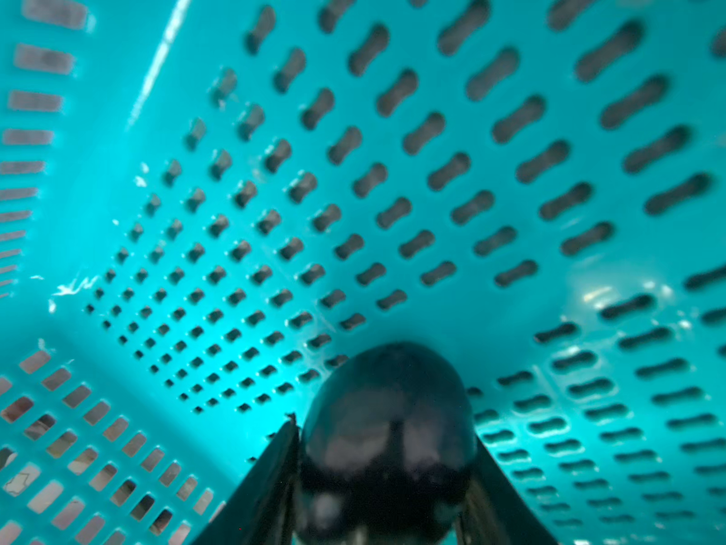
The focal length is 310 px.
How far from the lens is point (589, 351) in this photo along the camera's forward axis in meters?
0.075

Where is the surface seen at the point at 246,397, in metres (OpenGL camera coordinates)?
(-0.048, -0.048, -0.131)

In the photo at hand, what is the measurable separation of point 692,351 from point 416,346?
61 mm

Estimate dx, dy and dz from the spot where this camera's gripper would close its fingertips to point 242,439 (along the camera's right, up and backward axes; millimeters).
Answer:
(-60, -27, -55)

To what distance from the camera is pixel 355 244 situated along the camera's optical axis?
82mm

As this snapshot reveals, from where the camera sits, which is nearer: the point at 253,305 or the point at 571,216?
the point at 571,216

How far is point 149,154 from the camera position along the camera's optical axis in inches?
3.44

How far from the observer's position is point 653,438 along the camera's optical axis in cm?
8.0

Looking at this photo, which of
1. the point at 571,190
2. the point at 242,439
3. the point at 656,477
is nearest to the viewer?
the point at 571,190

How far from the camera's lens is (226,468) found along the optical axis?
16.9 centimetres

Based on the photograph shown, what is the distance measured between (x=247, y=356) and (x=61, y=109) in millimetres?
88

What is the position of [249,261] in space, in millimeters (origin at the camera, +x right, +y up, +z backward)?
(-34, 3, -94)

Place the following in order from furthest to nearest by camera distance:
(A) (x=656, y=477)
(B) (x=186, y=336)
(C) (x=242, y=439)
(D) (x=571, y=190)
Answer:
(C) (x=242, y=439)
(B) (x=186, y=336)
(A) (x=656, y=477)
(D) (x=571, y=190)

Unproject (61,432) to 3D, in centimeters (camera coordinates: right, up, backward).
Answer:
(-12.7, -6.3, -13.6)

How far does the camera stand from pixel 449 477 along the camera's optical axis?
0.065 meters

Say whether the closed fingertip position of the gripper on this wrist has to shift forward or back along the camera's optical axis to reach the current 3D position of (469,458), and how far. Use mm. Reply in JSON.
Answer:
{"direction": "back", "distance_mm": 24}

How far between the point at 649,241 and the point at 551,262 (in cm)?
1.7

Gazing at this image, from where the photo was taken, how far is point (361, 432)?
0.067 metres

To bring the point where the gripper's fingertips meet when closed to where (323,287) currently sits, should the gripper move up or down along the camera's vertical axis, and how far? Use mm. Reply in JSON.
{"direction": "up", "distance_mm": 43}

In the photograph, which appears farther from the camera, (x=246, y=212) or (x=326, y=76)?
(x=246, y=212)

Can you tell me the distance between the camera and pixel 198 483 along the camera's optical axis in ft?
0.532

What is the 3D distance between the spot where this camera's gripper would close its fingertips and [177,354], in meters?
0.089

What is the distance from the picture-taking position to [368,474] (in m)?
0.064

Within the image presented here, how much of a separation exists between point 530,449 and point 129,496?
6.70 inches

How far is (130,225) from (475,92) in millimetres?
111

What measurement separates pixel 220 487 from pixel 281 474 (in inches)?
4.89
